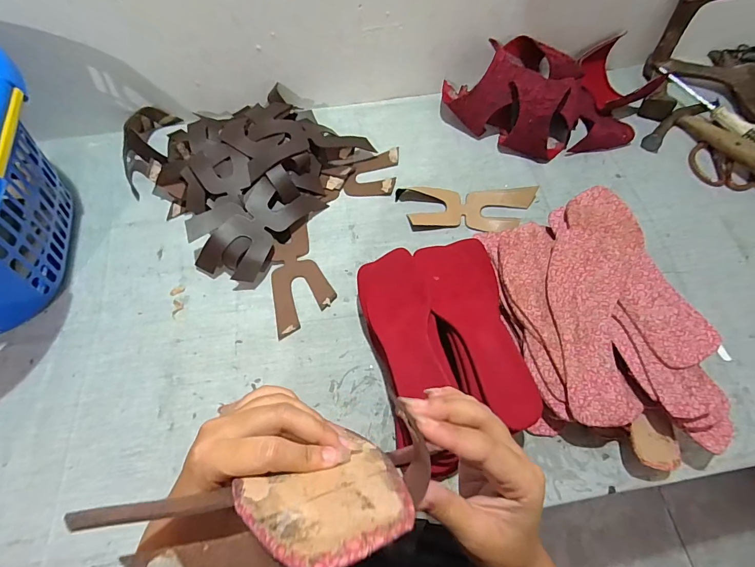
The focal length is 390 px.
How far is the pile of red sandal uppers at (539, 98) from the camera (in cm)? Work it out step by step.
Endpoints: (443, 81), (664, 81)
Actual size ≈ 37.5 cm
Apparent size = 664 − 443 = 221 px
Depth = focal length × actual size / apparent size = 390 × 37.5 / 221 = 66.2 cm
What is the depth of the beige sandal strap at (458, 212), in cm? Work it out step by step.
Endpoints: (396, 199), (535, 198)
Actual size ≈ 21.6 cm
Apparent size = √((535 − 396)² + (199 − 198)²) = 139 px
Depth = focal length × actual size / apparent size = 390 × 21.6 / 139 = 60.6 cm
